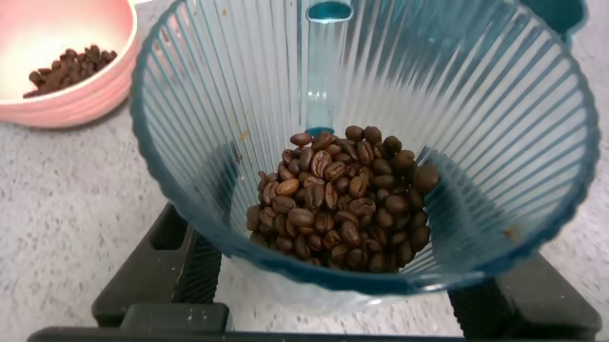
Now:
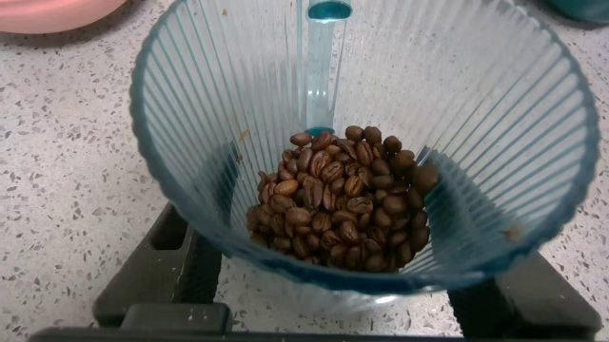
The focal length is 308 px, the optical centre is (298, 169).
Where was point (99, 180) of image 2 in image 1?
[114, 220]
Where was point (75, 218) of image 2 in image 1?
[101, 244]
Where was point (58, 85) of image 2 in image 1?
[81, 157]
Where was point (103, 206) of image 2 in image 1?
[118, 236]
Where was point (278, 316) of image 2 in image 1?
[232, 295]
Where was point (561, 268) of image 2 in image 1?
hidden
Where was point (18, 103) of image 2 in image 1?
[55, 171]
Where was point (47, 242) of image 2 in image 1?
[84, 261]
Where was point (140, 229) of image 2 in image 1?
hidden
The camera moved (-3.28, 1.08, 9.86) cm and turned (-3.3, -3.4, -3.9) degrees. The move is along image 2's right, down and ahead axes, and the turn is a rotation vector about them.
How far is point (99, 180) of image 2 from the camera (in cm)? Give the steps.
Match in image 1: (114, 220)
Lens distortion: small
Without the rotation = (114, 220) rotated by (3.3, 3.4, 3.9) degrees = (137, 189)
Parallax in x = 137 − 99 = 38 px
Pixels from centre = 137 − 298 = -161 px
Depth = (focal length × move right − pixels from centre × move ahead) ÷ parallax = (308 × (-3.28) − (-161) × 9.86) ÷ 38 = (-1010.24 − (-1587.46)) ÷ 38 = 577.22 ÷ 38 = 15.2 cm
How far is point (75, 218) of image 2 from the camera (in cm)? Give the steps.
Match in image 1: (101, 244)
Lens distortion: small
Without the rotation = (101, 244) rotated by (3.3, 3.4, 3.9) degrees = (124, 211)
Parallax in x = 124 − 75 = 49 px
Pixels from centre = 124 − 298 = -174 px
Depth = (focal length × move right − pixels from centre × move ahead) ÷ parallax = (308 × (-3.28) − (-174) × 9.86) ÷ 49 = (-1010.24 − (-1715.64)) ÷ 49 = 705.4 ÷ 49 = 14.4 cm
